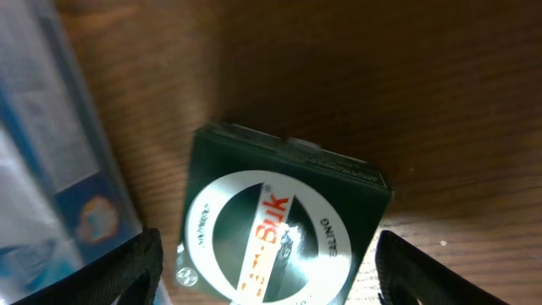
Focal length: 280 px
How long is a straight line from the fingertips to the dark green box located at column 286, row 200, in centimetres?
2.5 cm
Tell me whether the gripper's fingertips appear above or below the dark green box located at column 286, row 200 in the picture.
below
